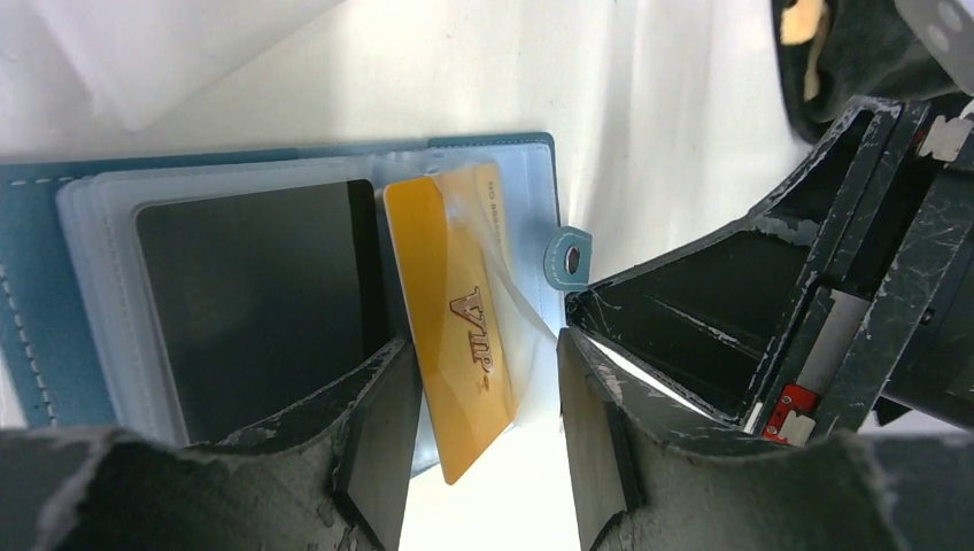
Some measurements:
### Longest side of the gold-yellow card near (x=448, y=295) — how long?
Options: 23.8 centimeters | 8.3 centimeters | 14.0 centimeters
8.3 centimeters

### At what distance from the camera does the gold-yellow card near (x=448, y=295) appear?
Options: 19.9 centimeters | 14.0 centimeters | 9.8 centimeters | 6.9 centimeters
14.0 centimeters

